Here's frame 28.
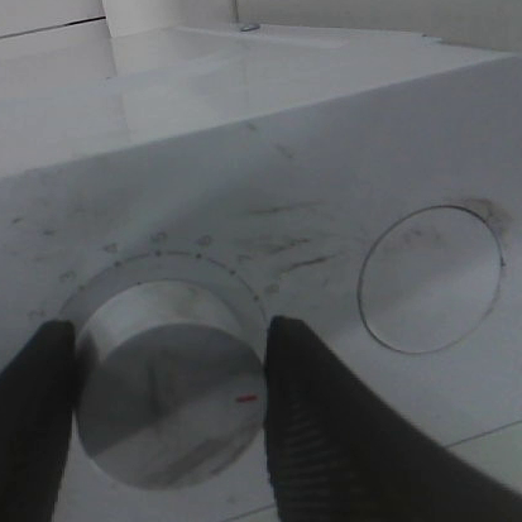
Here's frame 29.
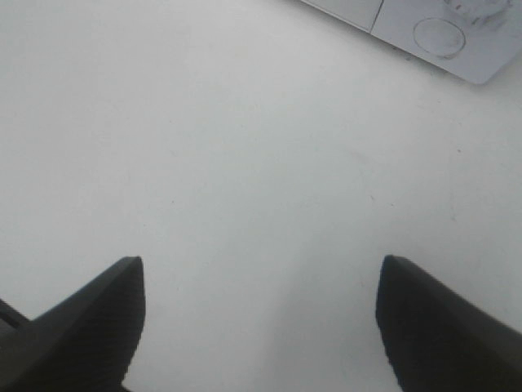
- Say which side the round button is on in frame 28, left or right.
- right
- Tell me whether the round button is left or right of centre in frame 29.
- right
